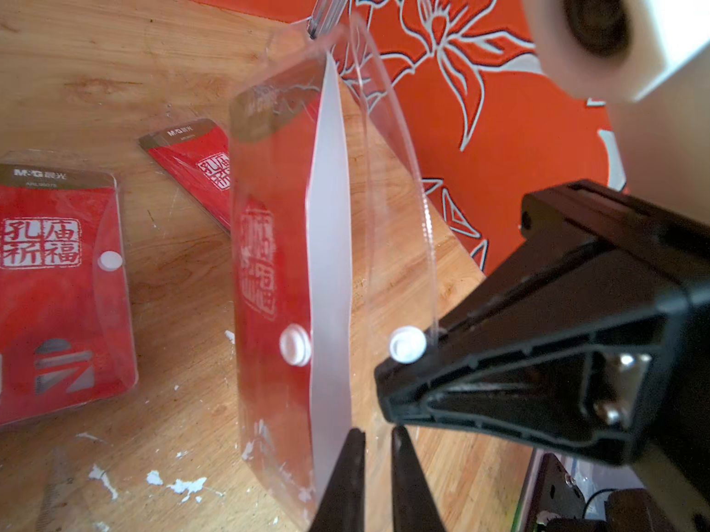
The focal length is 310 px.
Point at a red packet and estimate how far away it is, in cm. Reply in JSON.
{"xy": [38, 352], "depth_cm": 17.6}
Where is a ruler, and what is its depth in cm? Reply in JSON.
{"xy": [66, 530], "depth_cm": 15.9}
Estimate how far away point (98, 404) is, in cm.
18.7
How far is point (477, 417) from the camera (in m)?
0.107
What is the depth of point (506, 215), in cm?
53.4
